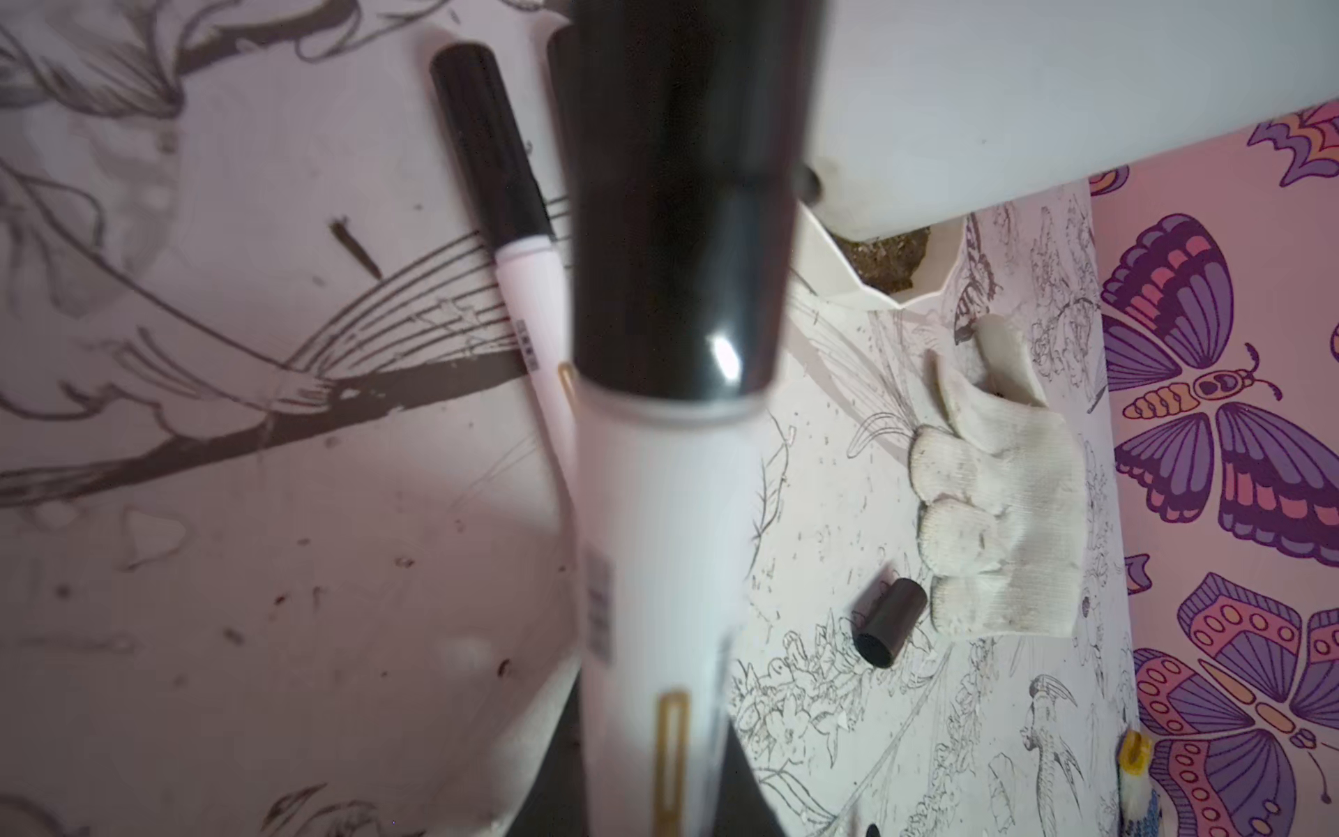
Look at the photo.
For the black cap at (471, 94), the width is 0.013 m.
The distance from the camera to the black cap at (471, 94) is 0.087 m.
